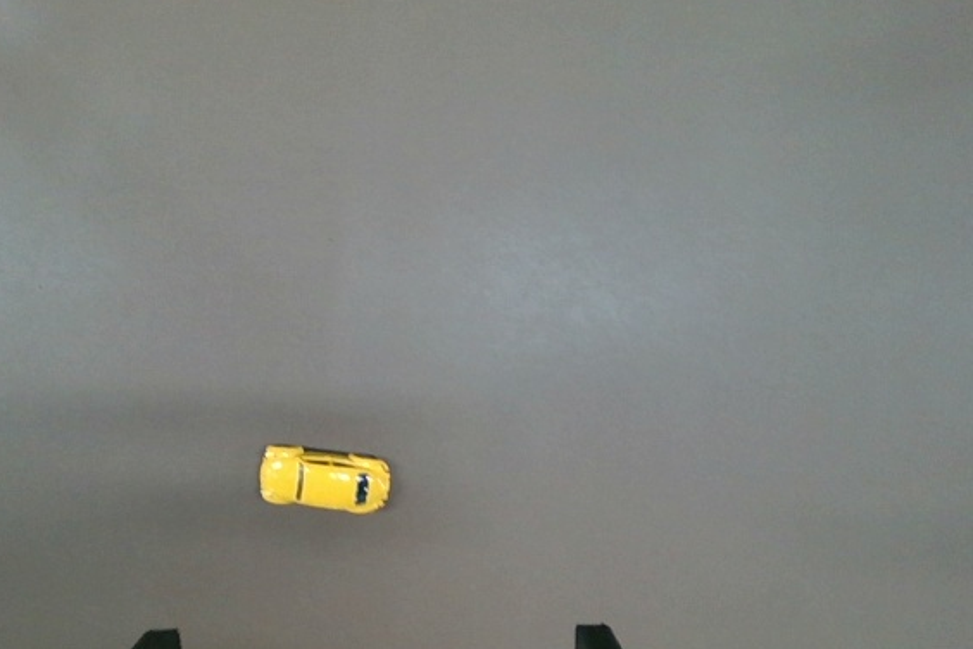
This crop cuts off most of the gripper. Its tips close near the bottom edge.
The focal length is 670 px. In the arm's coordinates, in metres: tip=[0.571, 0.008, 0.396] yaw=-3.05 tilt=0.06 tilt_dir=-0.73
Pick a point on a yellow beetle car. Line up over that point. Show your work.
Yellow beetle car: pixel (314, 477)
Spot straight below the gripper: (428, 431)
Error right in the picture ≈ -0.088 m
Error up in the picture ≈ -0.030 m
Picture right, in the arm's axes = (cos(yaw), sin(yaw)) = (cos(-3.05), sin(-3.05)) = (-0.996, -0.091)
Picture up, in the arm's axes = (-sin(yaw), cos(yaw)) = (0.091, -0.996)
Move = error right × picture right + error up × picture up = -0.088 × (-0.996, -0.091) + (-0.030) × (0.091, -0.996) = (0.085, 0.038) m
Target = tip + move = (0.571, 0.008) + (0.085, 0.038) = (0.656, 0.046) m
Length of the move = √(0.085² + 0.038²) = 0.093 m
Lined up before moving (within 0.02 m)? 0.093 ≥ 0.02, so no
